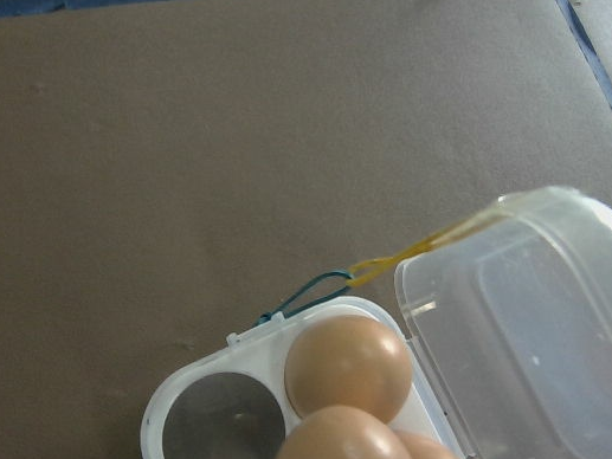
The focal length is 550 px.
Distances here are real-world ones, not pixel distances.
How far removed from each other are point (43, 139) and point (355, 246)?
0.471 feet

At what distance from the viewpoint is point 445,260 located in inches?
8.07

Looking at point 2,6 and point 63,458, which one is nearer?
point 63,458

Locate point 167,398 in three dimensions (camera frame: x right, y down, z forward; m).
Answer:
(-0.047, 0.057, 0.185)

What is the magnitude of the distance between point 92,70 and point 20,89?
1.22 inches

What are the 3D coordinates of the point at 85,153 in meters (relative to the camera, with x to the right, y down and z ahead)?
(-0.093, -0.032, 0.235)

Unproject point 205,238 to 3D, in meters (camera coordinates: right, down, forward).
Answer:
(-0.044, 0.004, 0.239)

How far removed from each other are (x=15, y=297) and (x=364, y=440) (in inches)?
5.68

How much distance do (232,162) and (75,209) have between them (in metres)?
0.070

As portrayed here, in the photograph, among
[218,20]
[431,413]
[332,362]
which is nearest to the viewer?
[332,362]

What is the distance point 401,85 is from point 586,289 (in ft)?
0.649

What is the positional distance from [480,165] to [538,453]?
0.495ft

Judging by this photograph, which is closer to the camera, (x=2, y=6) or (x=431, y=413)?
(x=431, y=413)

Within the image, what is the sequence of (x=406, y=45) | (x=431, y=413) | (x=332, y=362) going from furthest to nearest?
1. (x=406, y=45)
2. (x=431, y=413)
3. (x=332, y=362)

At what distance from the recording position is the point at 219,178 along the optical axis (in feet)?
0.817

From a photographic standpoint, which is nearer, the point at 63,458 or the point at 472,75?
the point at 63,458

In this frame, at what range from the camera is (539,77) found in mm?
328

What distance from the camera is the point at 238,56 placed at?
0.892 feet

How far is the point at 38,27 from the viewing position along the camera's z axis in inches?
9.68

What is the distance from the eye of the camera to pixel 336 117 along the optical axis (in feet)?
0.911

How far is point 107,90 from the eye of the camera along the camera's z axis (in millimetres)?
246

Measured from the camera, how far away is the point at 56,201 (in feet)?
0.738

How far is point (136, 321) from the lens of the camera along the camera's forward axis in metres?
0.220
